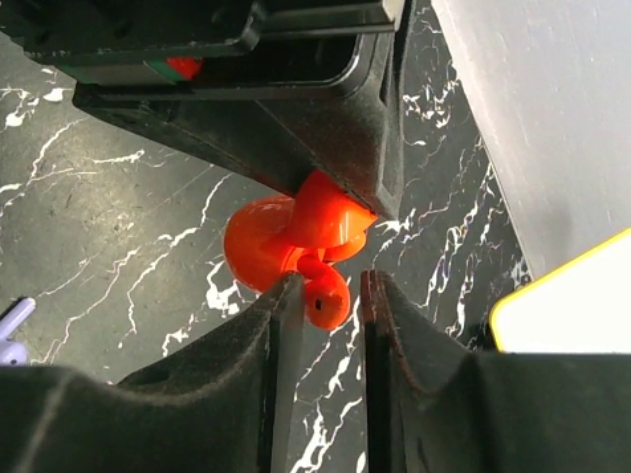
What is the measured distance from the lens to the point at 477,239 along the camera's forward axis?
1.836 feet

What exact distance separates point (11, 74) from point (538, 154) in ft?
1.763

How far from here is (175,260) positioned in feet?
0.948

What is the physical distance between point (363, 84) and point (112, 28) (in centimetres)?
4.2

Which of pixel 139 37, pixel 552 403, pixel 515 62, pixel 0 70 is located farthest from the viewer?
pixel 515 62

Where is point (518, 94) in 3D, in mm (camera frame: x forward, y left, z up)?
(564, -229, 160)

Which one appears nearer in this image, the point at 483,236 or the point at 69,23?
the point at 69,23

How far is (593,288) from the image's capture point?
54.0 cm

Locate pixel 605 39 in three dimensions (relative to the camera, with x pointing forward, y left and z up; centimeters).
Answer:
(48.4, -28.6, 19.5)

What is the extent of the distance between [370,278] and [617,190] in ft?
1.819

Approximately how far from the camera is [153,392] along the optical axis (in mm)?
43

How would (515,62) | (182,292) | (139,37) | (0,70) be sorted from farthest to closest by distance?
(515,62), (182,292), (0,70), (139,37)

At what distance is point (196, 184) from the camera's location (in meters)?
0.302

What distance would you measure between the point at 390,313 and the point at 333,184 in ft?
0.163

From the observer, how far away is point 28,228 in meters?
0.237

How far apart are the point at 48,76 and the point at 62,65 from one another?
0.569ft

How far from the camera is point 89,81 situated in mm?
104

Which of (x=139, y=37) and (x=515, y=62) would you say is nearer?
(x=139, y=37)

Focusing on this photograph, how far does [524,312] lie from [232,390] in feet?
1.672

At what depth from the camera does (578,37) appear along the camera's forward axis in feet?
1.627

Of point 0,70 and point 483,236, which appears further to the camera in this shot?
point 483,236

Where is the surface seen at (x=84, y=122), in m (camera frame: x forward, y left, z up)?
(0.257, 0.110, 0.055)

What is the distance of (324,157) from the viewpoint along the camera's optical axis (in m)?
0.111
